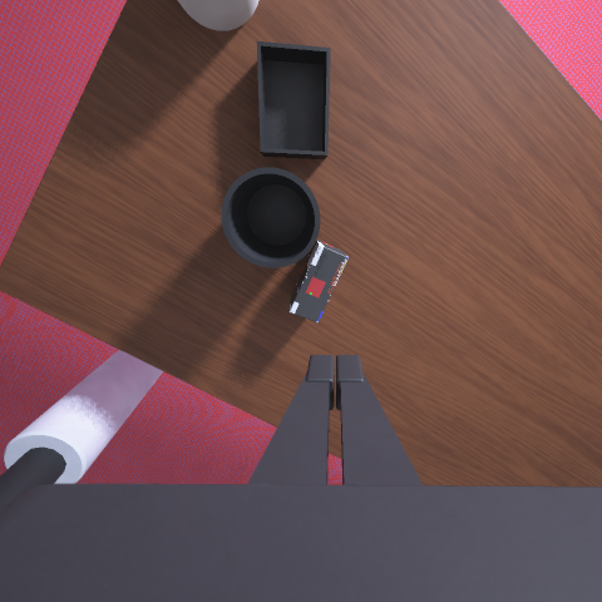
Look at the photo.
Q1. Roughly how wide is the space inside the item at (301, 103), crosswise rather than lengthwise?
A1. 5.8 cm

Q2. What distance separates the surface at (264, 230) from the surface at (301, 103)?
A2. 13.2 cm

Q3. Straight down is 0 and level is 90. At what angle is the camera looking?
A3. 17 degrees

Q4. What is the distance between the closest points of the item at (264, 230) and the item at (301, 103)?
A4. 2.0 cm

